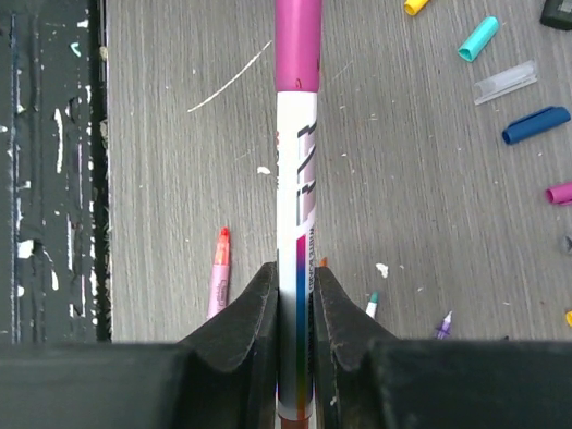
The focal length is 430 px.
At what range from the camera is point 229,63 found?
0.32 meters

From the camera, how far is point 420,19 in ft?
1.00

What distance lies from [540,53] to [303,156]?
10.60 inches

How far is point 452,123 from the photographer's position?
290 millimetres

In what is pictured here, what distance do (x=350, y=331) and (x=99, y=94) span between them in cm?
31.1

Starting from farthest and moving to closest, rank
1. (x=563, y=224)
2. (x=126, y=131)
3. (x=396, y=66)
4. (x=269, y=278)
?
(x=126, y=131)
(x=396, y=66)
(x=563, y=224)
(x=269, y=278)

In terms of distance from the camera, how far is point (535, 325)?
26.6 cm

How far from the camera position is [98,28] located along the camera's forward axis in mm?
337

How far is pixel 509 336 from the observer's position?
0.874 feet

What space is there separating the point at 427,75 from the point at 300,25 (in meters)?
0.23

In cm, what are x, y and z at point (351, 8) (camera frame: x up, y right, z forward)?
(15.0, 4.8, 31.1)

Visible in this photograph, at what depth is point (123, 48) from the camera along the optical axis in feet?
1.09

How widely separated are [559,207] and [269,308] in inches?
9.99

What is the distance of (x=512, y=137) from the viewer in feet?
0.90

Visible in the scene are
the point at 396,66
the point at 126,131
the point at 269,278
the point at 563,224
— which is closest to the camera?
the point at 269,278

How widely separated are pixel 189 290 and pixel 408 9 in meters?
0.25

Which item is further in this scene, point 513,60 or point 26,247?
point 26,247

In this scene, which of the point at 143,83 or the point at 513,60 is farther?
the point at 143,83

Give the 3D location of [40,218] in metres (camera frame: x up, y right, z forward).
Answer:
(-0.003, -0.180, 0.319)

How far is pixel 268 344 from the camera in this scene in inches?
3.09

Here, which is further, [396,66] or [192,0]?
[192,0]

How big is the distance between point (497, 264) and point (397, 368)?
0.901 feet

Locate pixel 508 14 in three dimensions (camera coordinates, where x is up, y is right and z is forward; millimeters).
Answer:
(141, 157, 296)
